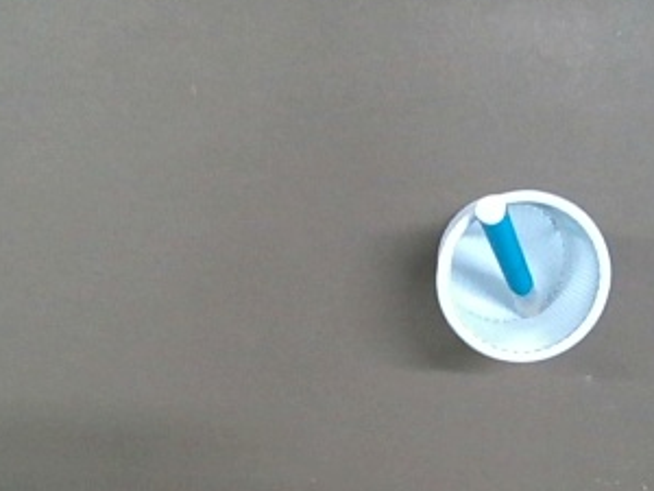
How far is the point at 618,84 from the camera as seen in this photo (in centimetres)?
52.1

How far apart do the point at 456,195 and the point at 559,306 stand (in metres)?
0.095

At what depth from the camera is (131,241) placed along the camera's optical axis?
0.549 meters

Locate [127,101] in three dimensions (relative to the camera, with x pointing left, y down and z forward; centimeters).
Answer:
(12.3, -8.7, 54.2)

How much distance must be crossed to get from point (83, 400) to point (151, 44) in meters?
0.232

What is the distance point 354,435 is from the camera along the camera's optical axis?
1.800 ft

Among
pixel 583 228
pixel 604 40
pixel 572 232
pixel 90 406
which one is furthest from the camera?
pixel 90 406

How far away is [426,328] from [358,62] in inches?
6.68

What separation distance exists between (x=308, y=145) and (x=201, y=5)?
0.105m

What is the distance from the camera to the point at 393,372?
54.4 centimetres

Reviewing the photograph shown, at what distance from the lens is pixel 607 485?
54.0 centimetres

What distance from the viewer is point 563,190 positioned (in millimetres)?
528

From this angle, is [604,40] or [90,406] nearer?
[604,40]

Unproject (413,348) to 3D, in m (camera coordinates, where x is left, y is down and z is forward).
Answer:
(-0.056, 0.067, 0.542)

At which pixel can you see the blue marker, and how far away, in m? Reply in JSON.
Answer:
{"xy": [506, 243], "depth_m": 0.447}

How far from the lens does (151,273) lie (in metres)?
0.549

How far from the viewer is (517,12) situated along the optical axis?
1.712ft

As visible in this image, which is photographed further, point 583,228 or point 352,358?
point 352,358
